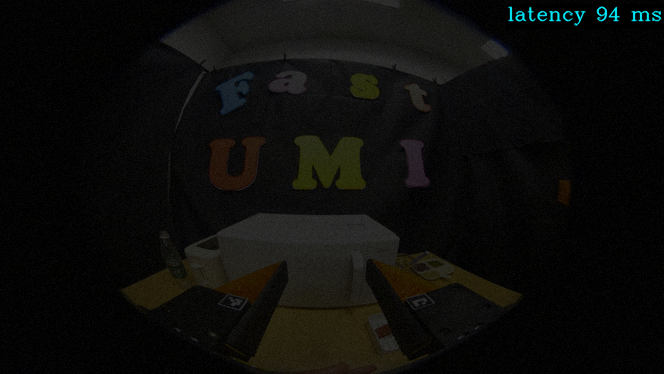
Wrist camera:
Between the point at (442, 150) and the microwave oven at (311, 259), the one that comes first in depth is the microwave oven at (311, 259).
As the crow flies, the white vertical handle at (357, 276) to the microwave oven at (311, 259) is 9.9 centimeters.
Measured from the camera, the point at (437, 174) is 76.2 centimeters away.
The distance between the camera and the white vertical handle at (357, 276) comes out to 28.3 centimeters.
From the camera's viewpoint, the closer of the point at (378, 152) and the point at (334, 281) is the point at (334, 281).
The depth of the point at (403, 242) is 73.6 centimeters.
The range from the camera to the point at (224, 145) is 66.7 centimeters.
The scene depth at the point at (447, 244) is 74.0 centimeters.
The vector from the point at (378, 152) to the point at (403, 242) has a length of 52.8 centimeters.
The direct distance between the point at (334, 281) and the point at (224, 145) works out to 78.7 centimeters.
